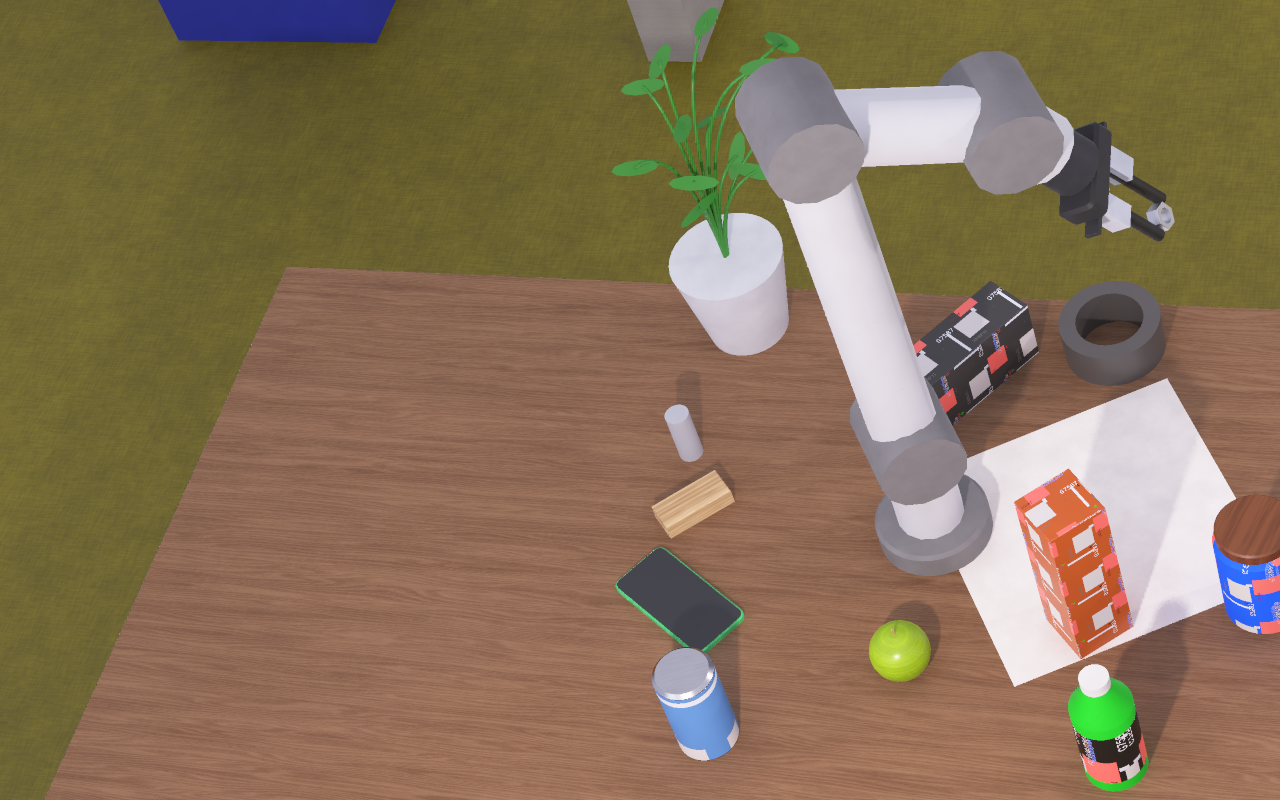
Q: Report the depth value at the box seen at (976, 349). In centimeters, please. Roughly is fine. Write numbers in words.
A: three hundred forty-one centimetres
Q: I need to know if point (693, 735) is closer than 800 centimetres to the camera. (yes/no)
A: yes
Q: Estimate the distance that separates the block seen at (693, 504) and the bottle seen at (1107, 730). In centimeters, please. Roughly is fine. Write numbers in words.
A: sixty-two centimetres
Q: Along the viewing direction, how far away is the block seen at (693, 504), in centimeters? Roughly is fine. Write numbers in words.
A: three hundred forty-five centimetres
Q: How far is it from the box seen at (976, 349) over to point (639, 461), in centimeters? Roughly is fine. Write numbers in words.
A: forty-one centimetres
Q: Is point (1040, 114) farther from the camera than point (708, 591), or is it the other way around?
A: point (708, 591)
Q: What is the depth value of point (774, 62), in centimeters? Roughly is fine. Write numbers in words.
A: two hundred ninety centimetres
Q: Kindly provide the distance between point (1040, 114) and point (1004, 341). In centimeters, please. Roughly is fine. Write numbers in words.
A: fifty-seven centimetres
